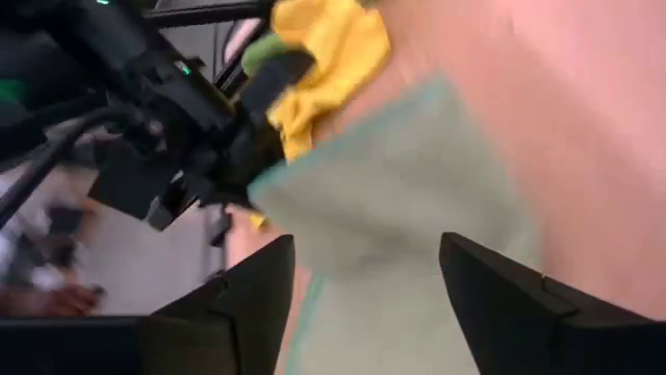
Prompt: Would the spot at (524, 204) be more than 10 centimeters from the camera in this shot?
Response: Yes.

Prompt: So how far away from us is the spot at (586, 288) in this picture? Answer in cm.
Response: About 18.1 centimeters from the camera.

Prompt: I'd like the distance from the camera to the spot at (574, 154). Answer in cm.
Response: Estimated at 20.4 centimeters.

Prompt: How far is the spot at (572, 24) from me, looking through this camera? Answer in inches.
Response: Approximately 9.0 inches.

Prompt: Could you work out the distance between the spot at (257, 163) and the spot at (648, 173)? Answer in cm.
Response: They're about 22.9 centimeters apart.

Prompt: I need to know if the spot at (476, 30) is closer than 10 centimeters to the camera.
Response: No.

